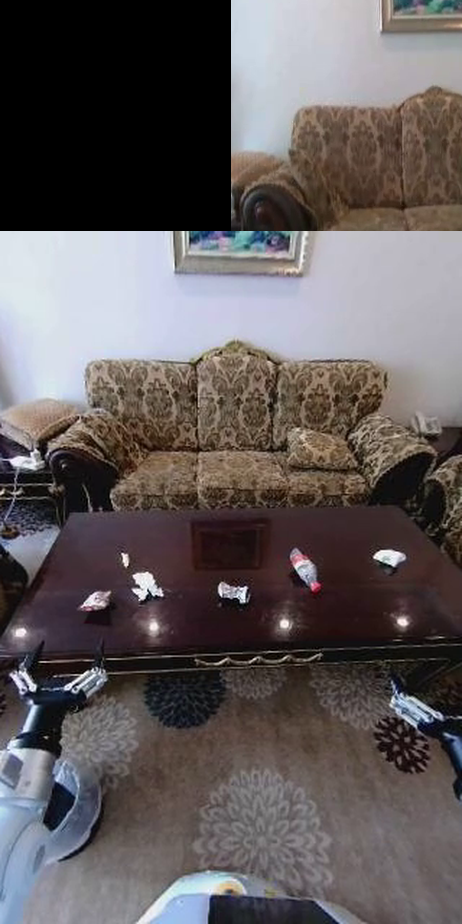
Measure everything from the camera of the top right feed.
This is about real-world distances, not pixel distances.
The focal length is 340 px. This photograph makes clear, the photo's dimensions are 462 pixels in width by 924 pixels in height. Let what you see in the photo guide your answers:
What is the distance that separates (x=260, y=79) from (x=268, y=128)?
29.2 centimetres

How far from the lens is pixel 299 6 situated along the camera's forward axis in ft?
8.82

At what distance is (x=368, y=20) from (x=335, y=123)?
703 mm

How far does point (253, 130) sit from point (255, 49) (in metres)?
0.48

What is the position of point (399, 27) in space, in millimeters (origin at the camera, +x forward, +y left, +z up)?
(2634, -412, 508)

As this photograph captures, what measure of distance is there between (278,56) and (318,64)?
1.026ft

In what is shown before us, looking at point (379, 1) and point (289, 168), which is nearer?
point (289, 168)

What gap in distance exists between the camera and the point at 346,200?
7.407ft

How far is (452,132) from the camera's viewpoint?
2295mm

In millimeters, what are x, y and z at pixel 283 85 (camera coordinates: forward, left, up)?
(2693, 489, 173)

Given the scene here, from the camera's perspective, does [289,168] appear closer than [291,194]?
No

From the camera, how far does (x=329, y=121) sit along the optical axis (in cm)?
236.5

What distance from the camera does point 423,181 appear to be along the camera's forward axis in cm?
225.4

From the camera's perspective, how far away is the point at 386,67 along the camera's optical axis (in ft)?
8.67

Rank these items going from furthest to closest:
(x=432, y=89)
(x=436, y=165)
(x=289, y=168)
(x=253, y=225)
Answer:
(x=432, y=89)
(x=436, y=165)
(x=289, y=168)
(x=253, y=225)

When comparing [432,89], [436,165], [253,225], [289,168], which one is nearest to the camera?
[253,225]

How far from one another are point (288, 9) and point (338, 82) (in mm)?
570

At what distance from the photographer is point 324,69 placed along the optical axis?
105.28 inches

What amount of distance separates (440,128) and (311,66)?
1051 mm

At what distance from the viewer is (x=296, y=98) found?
105.60 inches

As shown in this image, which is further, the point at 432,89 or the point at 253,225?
the point at 432,89

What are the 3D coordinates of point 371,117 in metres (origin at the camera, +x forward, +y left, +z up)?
(2.371, -0.174, -0.008)

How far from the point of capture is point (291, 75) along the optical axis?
2.69 metres
